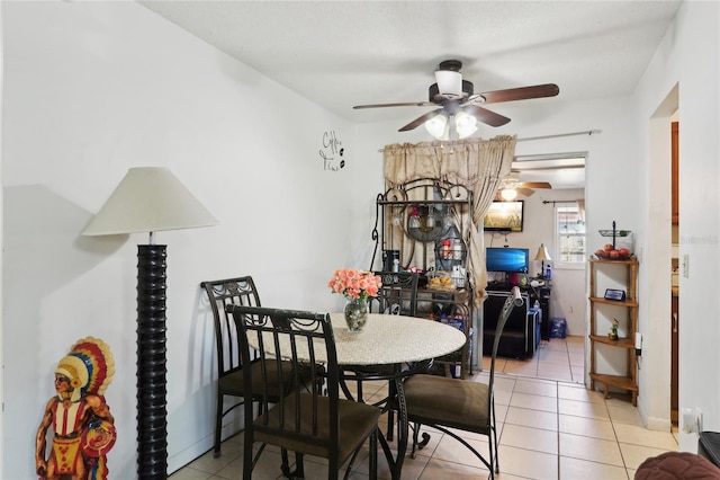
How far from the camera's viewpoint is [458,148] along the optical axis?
13.5ft

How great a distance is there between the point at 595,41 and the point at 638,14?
0.32 metres

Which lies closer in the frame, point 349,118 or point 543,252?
point 349,118

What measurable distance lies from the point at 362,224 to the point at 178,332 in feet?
7.88

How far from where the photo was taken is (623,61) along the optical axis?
2896mm

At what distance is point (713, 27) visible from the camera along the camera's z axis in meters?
1.76

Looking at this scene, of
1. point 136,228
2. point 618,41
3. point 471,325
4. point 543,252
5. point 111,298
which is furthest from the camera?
point 543,252

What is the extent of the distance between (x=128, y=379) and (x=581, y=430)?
2756 mm

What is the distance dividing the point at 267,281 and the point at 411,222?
5.50 ft

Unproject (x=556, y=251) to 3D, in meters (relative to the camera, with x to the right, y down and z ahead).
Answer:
(2.98, 0.18, 6.73)

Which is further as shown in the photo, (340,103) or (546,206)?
(546,206)

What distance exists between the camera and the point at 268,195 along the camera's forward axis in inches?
126

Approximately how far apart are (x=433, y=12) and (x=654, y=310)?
234 centimetres

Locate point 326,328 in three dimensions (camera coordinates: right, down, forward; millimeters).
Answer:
(-126, 335, 1685)

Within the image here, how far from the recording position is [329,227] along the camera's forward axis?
13.4 feet

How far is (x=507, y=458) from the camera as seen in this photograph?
2566mm

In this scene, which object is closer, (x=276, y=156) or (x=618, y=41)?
(x=618, y=41)

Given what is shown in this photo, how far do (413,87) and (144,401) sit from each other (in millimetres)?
2710

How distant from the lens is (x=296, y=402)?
6.01 feet

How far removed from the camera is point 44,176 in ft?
5.99

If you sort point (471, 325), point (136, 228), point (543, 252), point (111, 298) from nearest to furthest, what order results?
point (136, 228), point (111, 298), point (471, 325), point (543, 252)

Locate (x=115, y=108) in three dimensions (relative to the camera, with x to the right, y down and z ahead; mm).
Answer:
(-1167, -625, 2117)

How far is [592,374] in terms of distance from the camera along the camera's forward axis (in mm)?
3613
